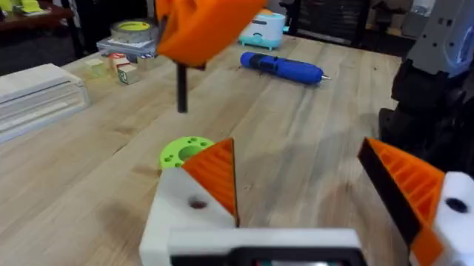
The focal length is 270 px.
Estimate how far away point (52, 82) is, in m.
0.463
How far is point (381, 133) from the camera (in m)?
0.483
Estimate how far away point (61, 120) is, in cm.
46.2
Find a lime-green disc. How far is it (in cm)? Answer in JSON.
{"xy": [187, 146], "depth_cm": 40.3}
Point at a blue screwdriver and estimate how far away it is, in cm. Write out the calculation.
Position in the image: (298, 71)
Edge pixels: (240, 57), (328, 78)
Size in pixels = sqrt((328 - 240)^2 + (78 - 57)^2) = 90 px
True size: about 22.6 cm
Distance from the camera = focal length * true size / size in pixels = 270 * 22.6 / 90 = 67.8 cm
